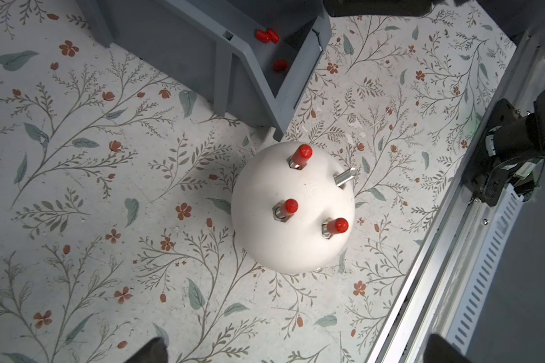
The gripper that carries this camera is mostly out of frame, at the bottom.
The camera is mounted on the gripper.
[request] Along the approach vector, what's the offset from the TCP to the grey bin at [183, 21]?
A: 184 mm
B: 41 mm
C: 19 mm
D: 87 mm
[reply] A
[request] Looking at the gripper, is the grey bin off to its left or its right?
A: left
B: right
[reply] A
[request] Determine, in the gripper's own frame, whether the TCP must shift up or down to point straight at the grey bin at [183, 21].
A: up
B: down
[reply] A
